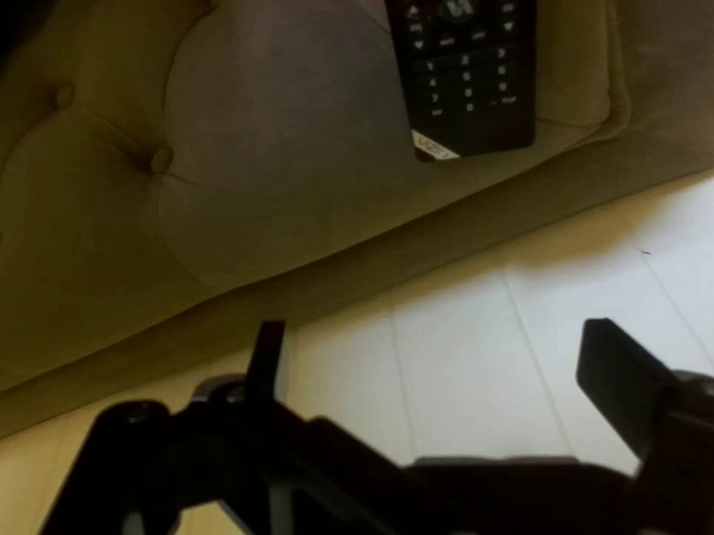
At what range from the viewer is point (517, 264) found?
38.0cm

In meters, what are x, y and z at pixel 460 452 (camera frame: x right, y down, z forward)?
(0.058, 0.105, 0.313)

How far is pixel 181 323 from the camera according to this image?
40.4 cm

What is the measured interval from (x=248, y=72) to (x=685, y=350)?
0.918 feet

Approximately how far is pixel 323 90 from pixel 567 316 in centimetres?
20.0

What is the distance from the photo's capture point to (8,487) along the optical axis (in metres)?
0.465

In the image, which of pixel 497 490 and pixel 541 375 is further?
pixel 541 375

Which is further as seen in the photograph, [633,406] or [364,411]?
[364,411]

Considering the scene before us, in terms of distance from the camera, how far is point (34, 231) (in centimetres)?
36.0

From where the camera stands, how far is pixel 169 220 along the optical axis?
1.044ft

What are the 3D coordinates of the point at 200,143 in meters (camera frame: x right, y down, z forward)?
(-0.093, -0.073, 0.319)

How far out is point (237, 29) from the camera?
12.55 inches

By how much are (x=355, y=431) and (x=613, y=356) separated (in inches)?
9.14

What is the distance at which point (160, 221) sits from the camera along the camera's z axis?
0.320 m

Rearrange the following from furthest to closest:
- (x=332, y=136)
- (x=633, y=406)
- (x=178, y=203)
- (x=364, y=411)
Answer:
(x=364, y=411)
(x=178, y=203)
(x=332, y=136)
(x=633, y=406)

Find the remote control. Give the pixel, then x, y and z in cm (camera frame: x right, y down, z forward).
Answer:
[470, 81], at (4.7, -7.8, 23.0)

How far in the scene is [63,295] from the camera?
1.172 ft

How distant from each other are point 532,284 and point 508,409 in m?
0.090
